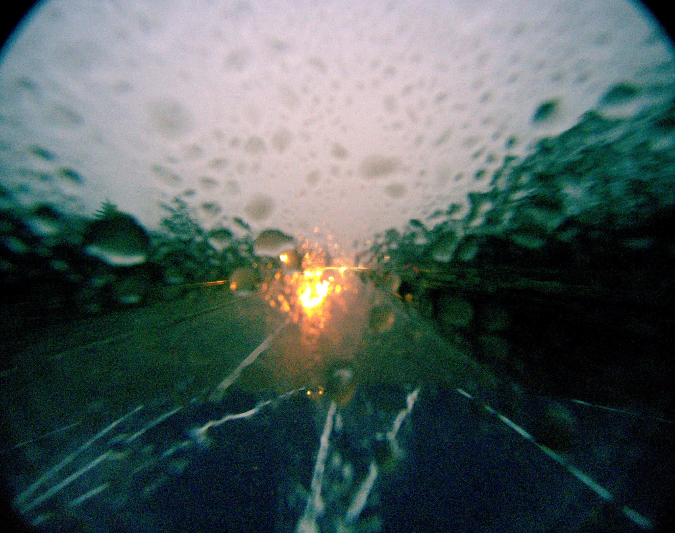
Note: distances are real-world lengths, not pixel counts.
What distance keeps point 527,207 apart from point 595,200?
868cm

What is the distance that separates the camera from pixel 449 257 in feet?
208

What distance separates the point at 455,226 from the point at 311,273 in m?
60.9

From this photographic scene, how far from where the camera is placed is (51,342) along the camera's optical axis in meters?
5.99

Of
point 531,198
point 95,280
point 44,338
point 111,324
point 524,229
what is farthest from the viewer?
point 524,229

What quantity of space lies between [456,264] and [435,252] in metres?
12.4

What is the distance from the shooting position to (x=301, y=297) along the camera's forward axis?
519 inches

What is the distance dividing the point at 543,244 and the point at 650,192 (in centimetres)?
1463

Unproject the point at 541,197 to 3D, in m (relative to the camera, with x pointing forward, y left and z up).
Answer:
(34.34, -29.42, 10.29)

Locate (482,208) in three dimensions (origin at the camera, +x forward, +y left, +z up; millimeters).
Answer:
(47597, -28789, 12277)

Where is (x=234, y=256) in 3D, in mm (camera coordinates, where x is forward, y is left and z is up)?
(44270, 19480, 2352)

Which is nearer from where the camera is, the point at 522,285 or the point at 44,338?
the point at 522,285

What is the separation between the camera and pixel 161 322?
26.2 feet

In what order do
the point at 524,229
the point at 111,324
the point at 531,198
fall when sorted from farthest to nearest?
1. the point at 524,229
2. the point at 531,198
3. the point at 111,324

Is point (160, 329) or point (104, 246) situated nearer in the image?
point (160, 329)

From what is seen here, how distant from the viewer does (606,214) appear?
2824 centimetres

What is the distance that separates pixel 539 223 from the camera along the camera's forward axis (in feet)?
112

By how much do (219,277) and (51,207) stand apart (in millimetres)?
35971

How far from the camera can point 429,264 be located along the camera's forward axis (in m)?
76.4

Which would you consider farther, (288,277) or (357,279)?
(288,277)

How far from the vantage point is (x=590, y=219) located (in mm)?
35976

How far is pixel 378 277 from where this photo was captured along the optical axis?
1057 inches

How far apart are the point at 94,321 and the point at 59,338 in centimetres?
254
